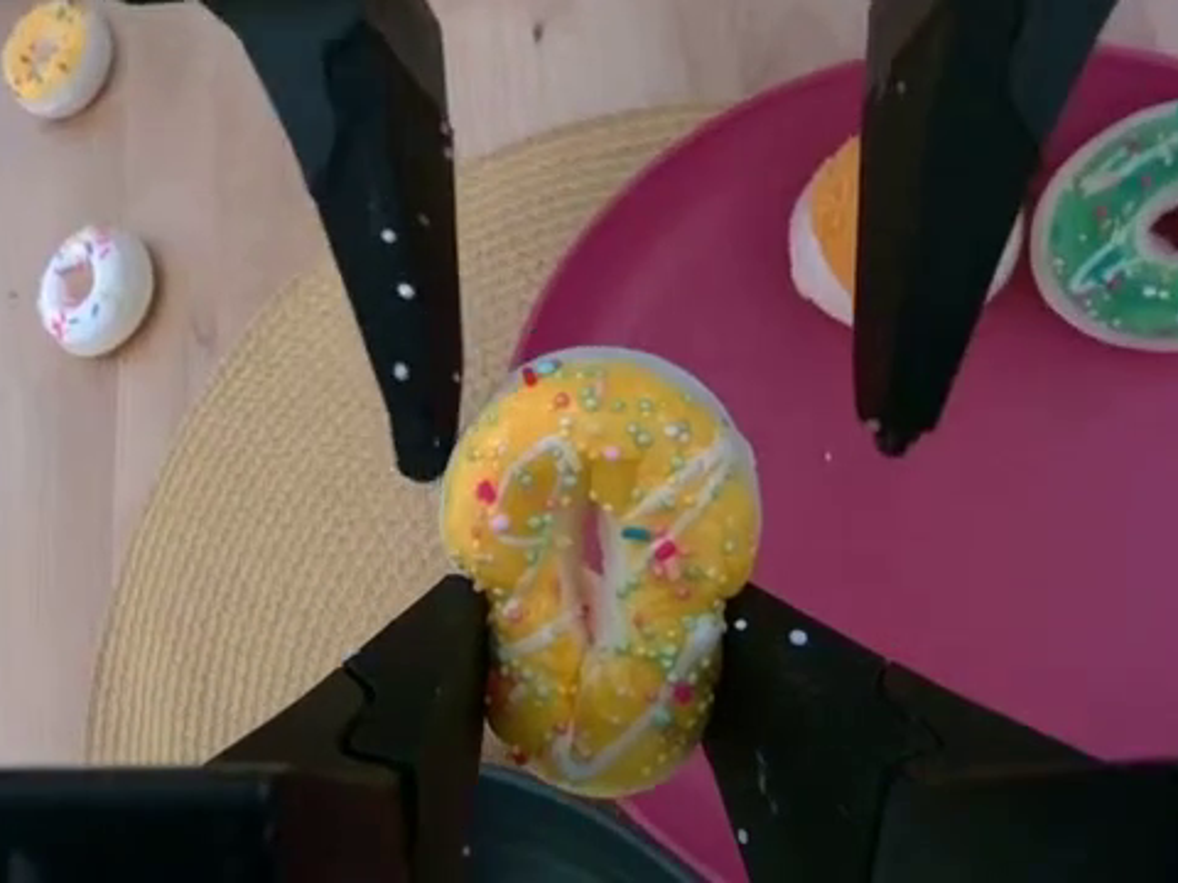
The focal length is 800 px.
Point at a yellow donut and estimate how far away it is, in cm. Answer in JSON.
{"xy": [607, 570], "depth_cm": 8.8}
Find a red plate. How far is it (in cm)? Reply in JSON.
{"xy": [1088, 540], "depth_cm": 16.9}
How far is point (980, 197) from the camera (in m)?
0.080
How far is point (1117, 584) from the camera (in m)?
0.165
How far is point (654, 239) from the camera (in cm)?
20.9
